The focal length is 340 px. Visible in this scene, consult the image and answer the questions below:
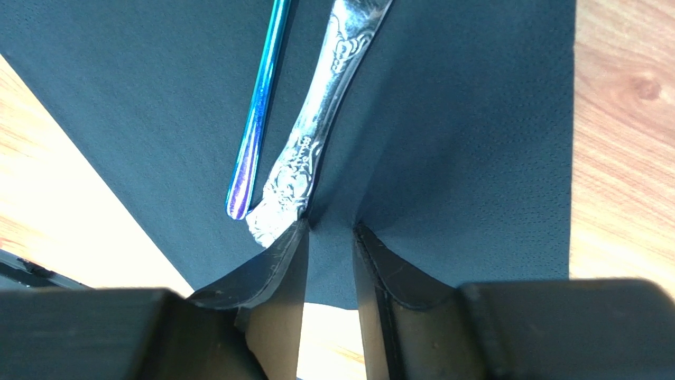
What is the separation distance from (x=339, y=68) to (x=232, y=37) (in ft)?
0.123

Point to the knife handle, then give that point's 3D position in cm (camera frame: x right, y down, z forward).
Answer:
[325,110], at (-0.4, -2.7, 11.8)

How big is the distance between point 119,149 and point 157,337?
0.501 feet

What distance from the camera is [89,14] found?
0.390 feet

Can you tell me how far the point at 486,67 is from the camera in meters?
0.100

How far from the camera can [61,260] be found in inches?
9.19

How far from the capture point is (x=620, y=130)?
0.103m

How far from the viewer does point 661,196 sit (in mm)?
112

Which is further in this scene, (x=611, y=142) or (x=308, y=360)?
(x=308, y=360)

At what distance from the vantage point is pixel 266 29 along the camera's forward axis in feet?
0.355

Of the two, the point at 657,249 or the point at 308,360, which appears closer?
the point at 657,249

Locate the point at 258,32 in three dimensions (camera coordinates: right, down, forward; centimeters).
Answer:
(-2.6, -5.1, 10.9)

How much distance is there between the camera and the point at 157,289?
0.113ft

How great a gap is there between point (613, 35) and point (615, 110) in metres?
0.022

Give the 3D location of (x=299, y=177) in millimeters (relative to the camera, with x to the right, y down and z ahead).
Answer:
(-15, -5, 136)

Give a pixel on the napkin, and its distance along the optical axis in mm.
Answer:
(460, 118), 111 mm

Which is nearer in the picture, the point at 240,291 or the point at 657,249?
the point at 240,291

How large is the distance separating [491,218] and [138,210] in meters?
0.172

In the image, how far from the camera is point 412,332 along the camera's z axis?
50 mm
